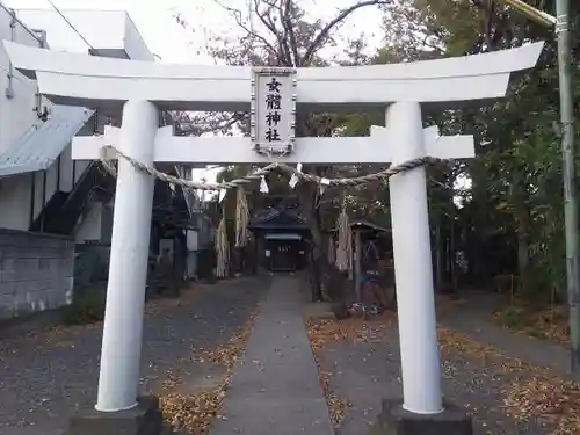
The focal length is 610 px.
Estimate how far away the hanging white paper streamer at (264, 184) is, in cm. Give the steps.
Endpoints: (263, 175), (263, 193)
Real size ≈ 16.3 cm
Size in pixels = 193 - 175 = 18 px
Depth = focal length × real size / size in pixels = 610 × 16.3 / 18 = 552.4 cm
